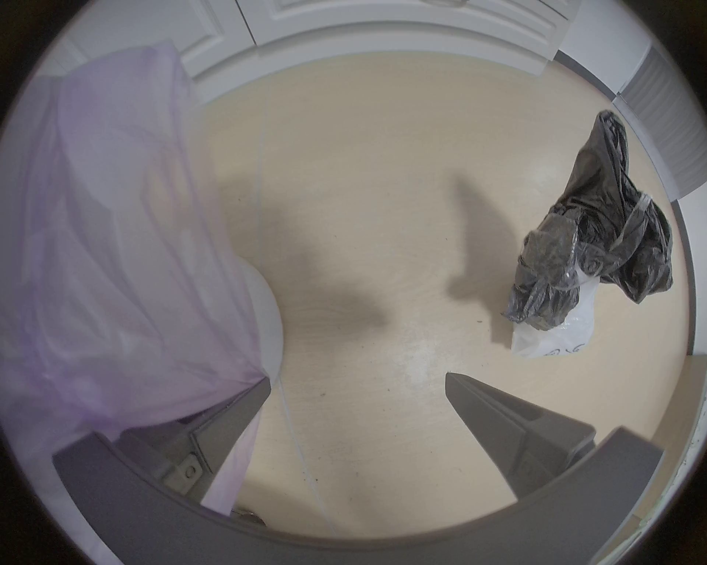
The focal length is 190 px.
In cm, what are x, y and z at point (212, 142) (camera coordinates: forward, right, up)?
(24.8, -26.1, 26.0)

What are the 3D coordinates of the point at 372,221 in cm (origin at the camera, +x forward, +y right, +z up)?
(19.6, 2.0, 6.5)

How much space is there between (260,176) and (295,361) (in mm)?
236

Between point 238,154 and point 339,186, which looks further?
point 238,154

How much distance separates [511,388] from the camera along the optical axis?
15.4 cm

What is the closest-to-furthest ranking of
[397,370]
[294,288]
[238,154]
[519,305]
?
[519,305], [397,370], [294,288], [238,154]

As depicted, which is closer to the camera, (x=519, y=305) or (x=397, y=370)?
(x=519, y=305)

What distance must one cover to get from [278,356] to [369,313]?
103mm

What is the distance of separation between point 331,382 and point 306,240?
0.492ft

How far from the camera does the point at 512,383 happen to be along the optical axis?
15.4 centimetres

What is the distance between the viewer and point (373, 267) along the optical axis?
0.620 feet

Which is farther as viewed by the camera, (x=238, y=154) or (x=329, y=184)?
(x=238, y=154)

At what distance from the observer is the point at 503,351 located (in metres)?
0.162

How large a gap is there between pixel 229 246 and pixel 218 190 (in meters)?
0.101

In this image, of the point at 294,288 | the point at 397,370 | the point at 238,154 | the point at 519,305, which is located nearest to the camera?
the point at 519,305

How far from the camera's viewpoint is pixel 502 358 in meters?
0.161

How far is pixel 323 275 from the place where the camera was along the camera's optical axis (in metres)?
0.193

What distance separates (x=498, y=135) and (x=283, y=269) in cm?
36.1

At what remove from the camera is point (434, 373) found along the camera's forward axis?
0.168 meters

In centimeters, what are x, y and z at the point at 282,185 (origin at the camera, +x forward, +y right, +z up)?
(21.4, -8.9, 12.3)

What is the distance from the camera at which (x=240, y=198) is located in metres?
0.218

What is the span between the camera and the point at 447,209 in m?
0.189

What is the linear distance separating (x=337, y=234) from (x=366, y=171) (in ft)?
0.287
